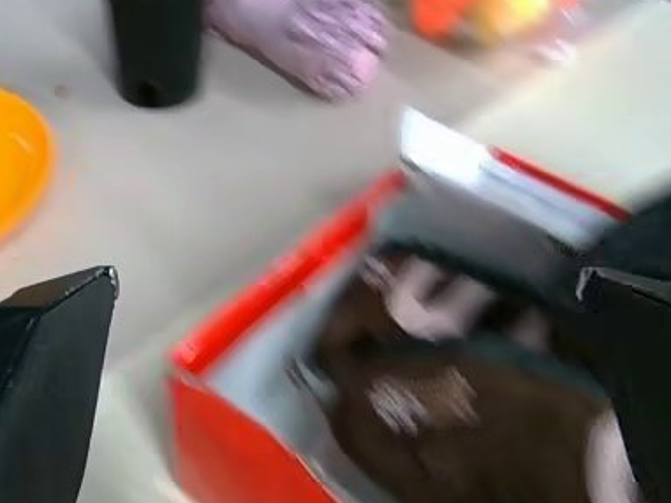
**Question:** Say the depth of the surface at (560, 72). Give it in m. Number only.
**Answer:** 0.531

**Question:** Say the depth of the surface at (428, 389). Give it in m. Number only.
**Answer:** 0.198

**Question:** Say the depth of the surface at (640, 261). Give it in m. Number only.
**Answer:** 0.224

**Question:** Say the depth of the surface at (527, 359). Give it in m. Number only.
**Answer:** 0.203

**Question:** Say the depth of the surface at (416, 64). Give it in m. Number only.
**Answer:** 0.510

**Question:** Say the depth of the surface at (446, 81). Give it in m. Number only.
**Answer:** 0.499

